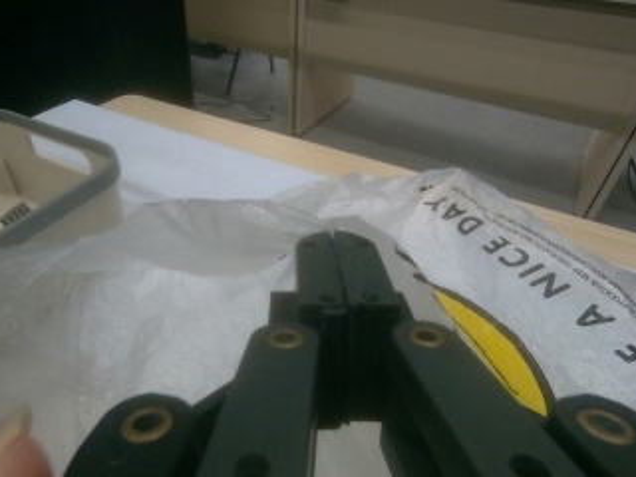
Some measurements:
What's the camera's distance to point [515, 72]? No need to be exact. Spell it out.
five feet

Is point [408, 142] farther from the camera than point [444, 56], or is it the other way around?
point [408, 142]

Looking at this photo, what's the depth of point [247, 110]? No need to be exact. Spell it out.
seven feet

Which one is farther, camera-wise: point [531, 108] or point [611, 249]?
point [531, 108]

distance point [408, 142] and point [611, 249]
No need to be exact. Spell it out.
five feet

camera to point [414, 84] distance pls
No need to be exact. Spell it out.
five feet

